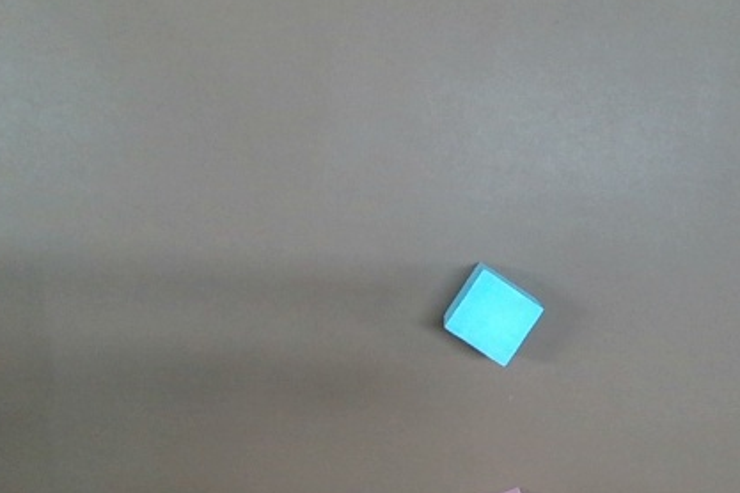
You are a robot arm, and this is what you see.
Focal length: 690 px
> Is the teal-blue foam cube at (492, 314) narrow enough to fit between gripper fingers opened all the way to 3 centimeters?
No.
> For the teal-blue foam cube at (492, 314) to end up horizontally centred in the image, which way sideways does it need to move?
left
